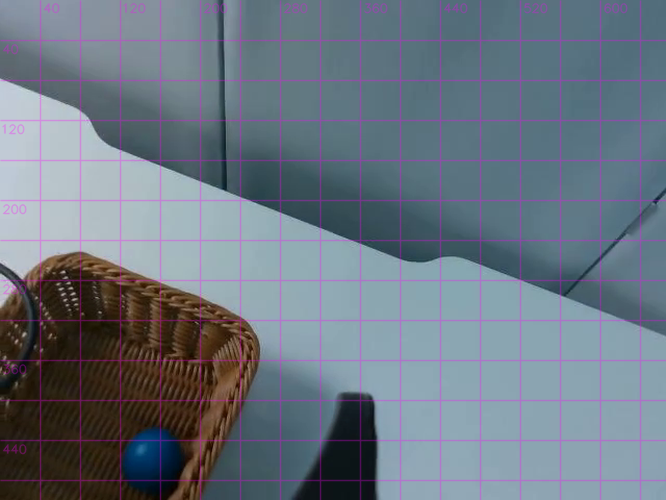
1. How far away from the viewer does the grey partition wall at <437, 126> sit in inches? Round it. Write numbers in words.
Twenty-three inches
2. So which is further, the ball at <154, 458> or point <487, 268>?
Point <487, 268>
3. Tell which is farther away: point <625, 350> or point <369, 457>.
Point <625, 350>
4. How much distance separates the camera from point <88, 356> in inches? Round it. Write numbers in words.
Twenty-one inches
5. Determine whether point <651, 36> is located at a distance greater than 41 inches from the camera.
Nope
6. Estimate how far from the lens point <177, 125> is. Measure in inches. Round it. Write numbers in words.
Twenty-nine inches
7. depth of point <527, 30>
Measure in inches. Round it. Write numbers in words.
Nineteen inches
